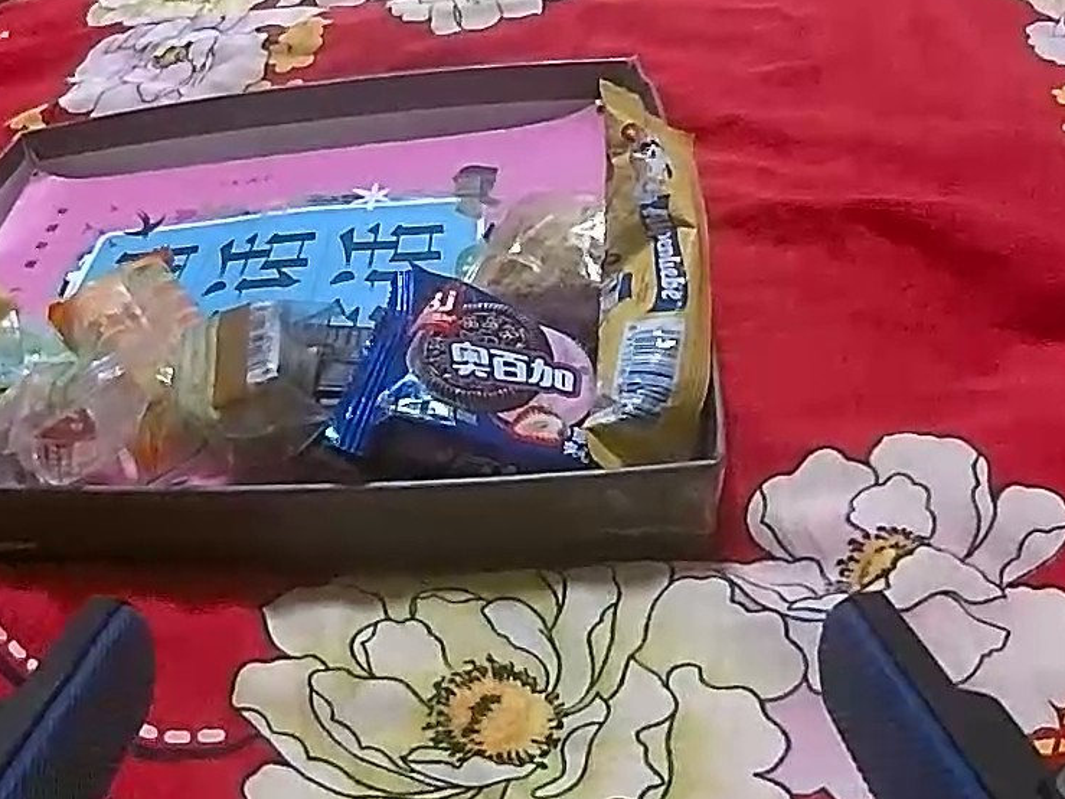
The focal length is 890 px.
Q: For reaching the yellow packet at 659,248, does the snack pack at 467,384 go up or down in the picture?
A: up
Q: in the photo, does the shallow grey box at 594,515 have to go down or up to get to the yellow packet?
A: up
Q: The yellow packet stays where it is. Does the snack pack need to be moved left or right to reach it?
A: right
Q: Hey, quick question: would the snack pack be narrow enough for the gripper if the fingers open to 0.1 metres? Answer yes or no.
A: Yes
